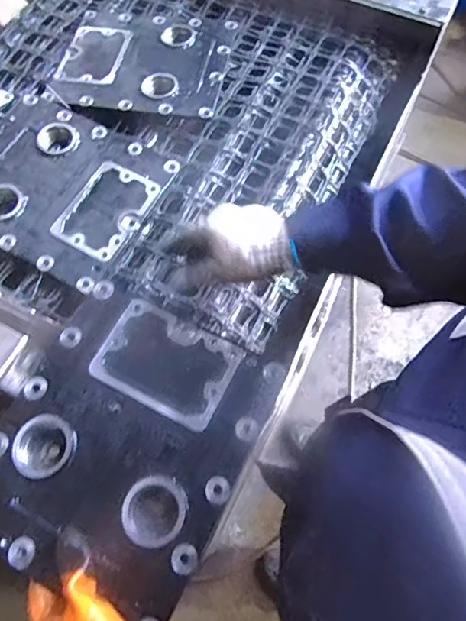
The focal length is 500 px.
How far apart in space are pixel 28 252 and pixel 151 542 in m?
0.359

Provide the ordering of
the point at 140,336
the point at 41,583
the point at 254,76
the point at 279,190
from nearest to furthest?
the point at 41,583 < the point at 140,336 < the point at 279,190 < the point at 254,76

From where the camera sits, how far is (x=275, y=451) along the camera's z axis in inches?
49.74

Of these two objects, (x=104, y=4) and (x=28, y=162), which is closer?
(x=28, y=162)

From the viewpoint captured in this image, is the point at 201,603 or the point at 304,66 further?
the point at 201,603

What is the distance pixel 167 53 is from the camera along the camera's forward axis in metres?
0.714

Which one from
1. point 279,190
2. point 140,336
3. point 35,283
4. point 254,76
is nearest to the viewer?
point 140,336

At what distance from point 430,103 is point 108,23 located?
4.210ft

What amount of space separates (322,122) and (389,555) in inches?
24.00

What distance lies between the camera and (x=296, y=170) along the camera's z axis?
0.666 metres

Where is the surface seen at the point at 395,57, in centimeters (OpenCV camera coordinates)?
(25.1, -39.1, 75.5)

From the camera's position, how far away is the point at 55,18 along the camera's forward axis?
0.773 metres

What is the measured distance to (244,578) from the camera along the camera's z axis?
47.87 inches

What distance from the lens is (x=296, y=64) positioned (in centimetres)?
73.6

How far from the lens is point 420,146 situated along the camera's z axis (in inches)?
66.41

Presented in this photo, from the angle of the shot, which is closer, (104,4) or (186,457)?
(186,457)

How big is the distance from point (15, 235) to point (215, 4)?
505 mm

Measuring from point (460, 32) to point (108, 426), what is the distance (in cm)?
189.7

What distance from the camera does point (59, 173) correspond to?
632mm

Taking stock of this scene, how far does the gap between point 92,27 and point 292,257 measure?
580mm

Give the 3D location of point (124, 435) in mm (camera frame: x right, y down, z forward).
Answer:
(-99, 112, 455)

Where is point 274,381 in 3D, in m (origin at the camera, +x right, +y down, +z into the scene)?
(0.039, 0.067, 0.478)

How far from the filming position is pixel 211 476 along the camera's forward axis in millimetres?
446
